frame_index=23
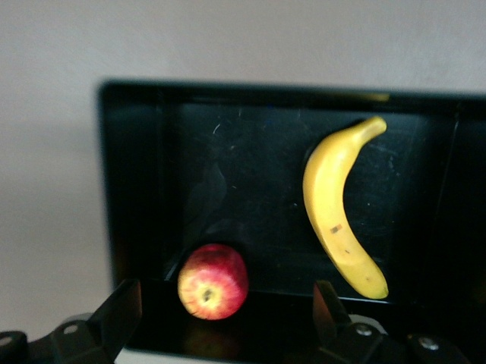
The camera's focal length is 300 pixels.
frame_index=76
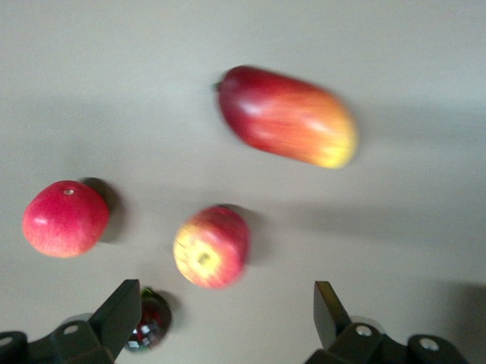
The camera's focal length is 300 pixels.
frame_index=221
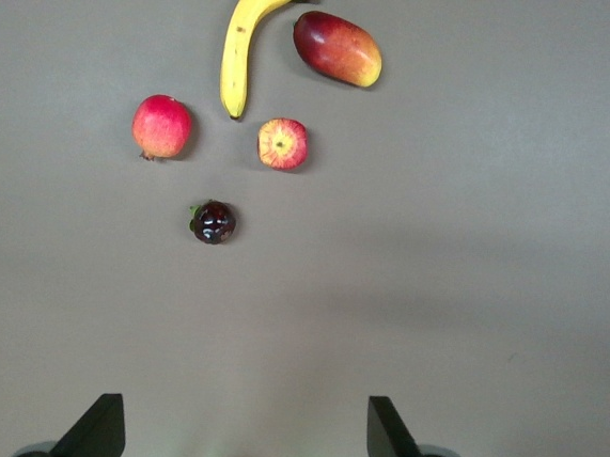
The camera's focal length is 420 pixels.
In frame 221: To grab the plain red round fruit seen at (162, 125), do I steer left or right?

Left

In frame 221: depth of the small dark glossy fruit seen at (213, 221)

56.4cm

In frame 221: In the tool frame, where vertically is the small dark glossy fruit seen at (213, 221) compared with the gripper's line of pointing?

8.0cm up

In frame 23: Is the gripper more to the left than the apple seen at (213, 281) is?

No

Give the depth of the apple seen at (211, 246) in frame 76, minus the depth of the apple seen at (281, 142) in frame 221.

-26.9cm

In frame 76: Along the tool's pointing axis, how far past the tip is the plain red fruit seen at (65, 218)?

11.9cm

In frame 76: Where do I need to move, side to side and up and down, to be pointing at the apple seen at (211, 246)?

1.9cm left, then 0.1cm up

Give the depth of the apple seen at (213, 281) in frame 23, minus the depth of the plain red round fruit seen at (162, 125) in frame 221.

-24.2cm

